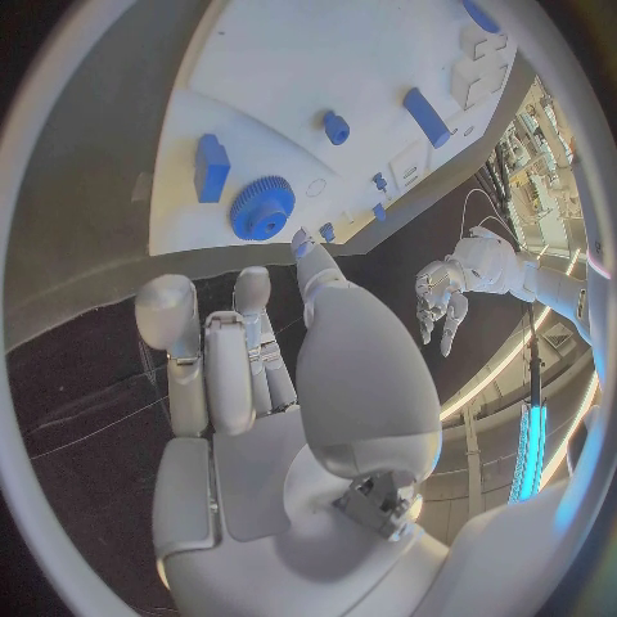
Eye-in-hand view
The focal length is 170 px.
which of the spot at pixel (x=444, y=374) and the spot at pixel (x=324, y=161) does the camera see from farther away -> the spot at pixel (x=444, y=374)
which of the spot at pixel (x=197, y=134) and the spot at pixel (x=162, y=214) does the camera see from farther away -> the spot at pixel (x=162, y=214)
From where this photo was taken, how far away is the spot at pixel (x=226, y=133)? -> 7.3 centimeters
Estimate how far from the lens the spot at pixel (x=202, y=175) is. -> 6.9 centimeters
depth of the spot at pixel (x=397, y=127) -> 11.1 centimeters
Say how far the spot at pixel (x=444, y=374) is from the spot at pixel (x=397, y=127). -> 137.0 centimeters
